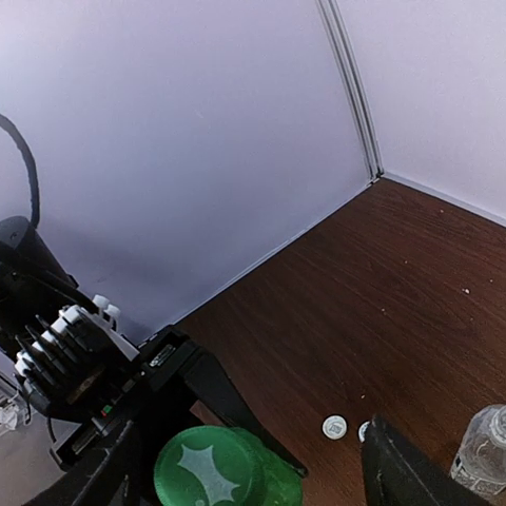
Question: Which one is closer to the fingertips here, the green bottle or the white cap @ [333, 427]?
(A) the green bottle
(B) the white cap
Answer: A

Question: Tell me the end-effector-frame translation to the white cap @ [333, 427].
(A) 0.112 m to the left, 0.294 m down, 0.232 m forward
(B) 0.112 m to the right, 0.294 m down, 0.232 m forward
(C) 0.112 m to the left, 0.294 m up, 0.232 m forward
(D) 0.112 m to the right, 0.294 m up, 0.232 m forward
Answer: B

